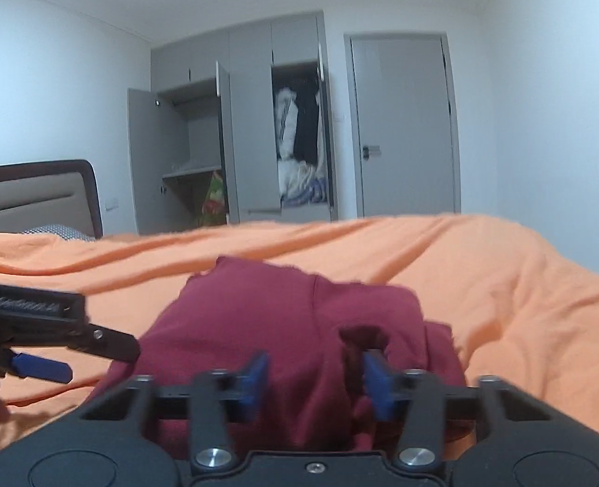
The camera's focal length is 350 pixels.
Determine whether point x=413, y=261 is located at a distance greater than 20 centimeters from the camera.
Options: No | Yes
Yes
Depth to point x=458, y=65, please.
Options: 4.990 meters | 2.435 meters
2.435 meters
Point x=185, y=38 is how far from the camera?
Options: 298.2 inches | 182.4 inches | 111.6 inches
111.6 inches
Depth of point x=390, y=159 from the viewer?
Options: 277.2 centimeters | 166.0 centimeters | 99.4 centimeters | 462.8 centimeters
277.2 centimeters
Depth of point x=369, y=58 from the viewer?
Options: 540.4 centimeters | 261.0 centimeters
261.0 centimeters
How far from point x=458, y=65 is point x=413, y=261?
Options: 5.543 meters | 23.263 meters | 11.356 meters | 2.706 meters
2.706 meters
